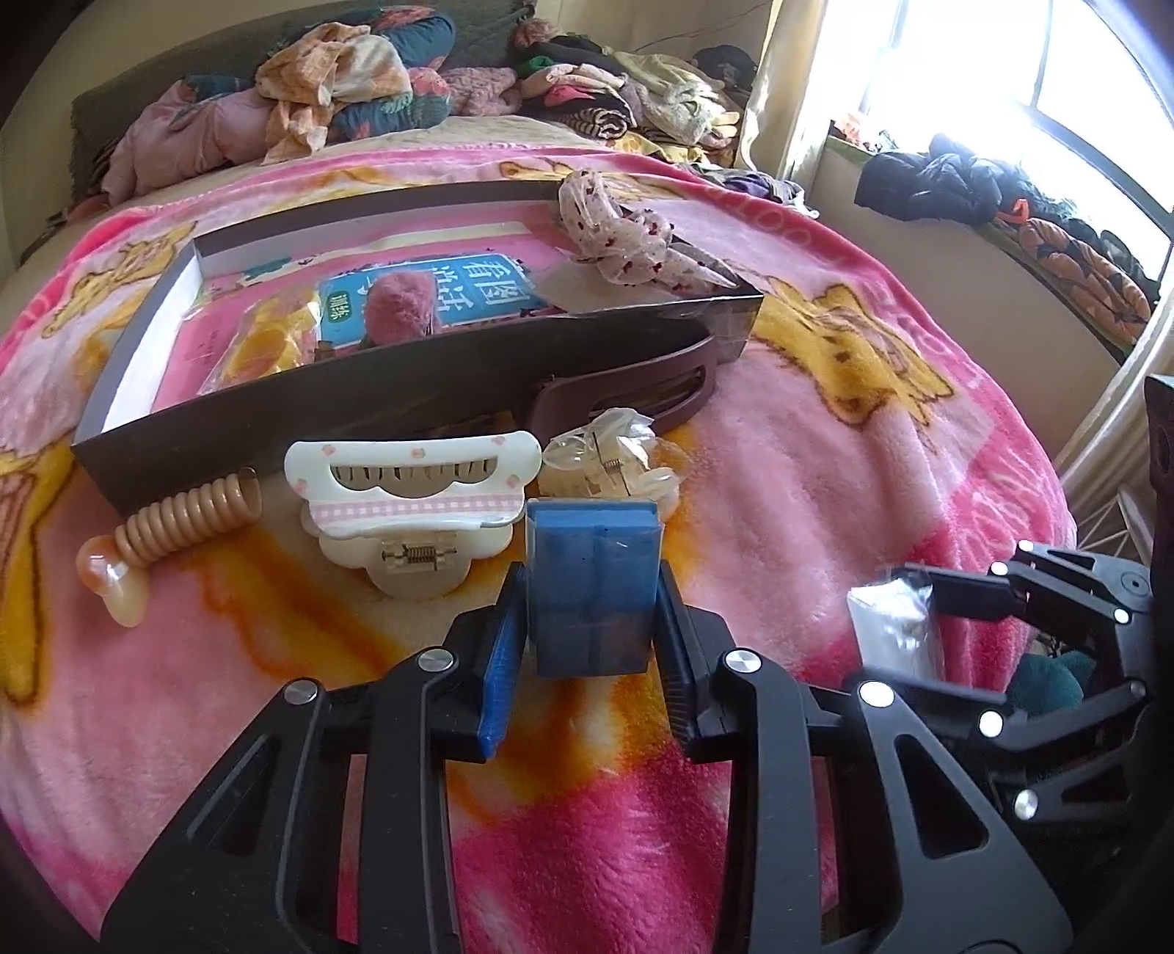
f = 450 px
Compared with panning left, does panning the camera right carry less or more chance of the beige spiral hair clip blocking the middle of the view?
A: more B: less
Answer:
B
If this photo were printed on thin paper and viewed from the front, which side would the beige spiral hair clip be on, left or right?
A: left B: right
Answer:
A
